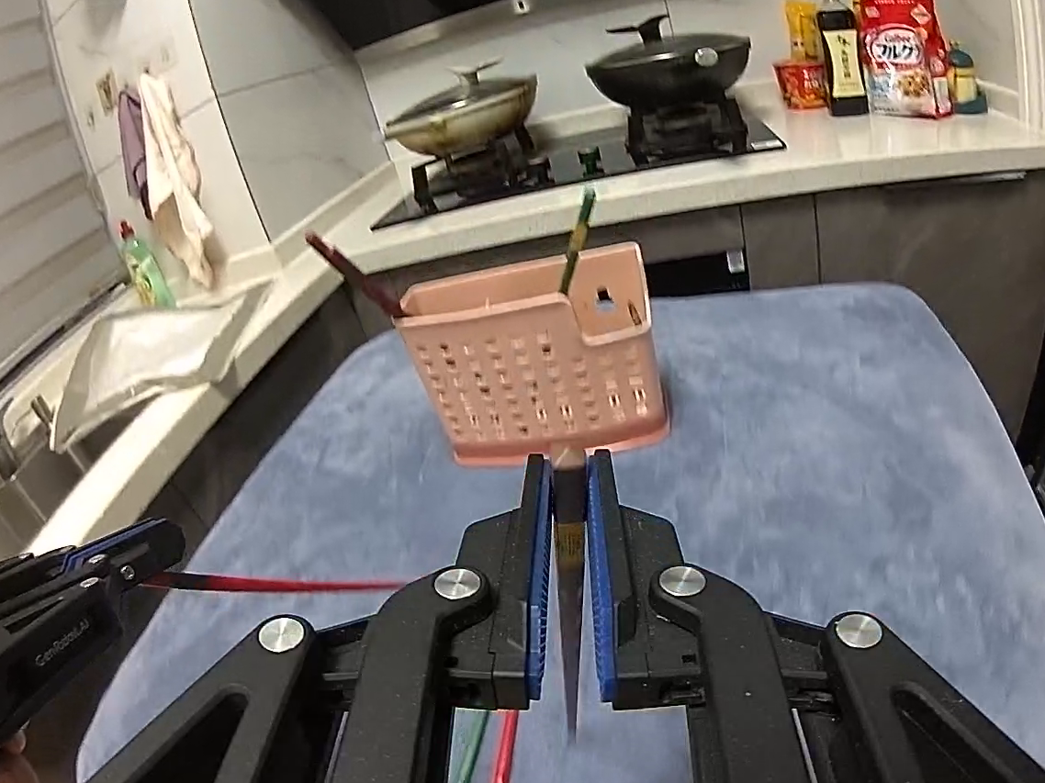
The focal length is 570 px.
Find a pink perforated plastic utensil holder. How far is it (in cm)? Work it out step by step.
Position in the image: (523, 367)
Edge pixels: (421, 380), (652, 341)
Apparent size = √((652 − 421)² + (380 − 341)²) = 234 px
Physical size ≈ 18.0 cm
Distance = focal length × physical size ÷ apparent size = 570 × 18.0 ÷ 234 = 43.8 cm
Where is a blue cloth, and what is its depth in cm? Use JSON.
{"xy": [835, 463], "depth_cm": 37.6}
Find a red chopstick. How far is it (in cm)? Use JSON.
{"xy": [509, 724], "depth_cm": 26.4}
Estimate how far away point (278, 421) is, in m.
0.753
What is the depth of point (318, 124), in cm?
112.7
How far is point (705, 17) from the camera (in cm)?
117.1
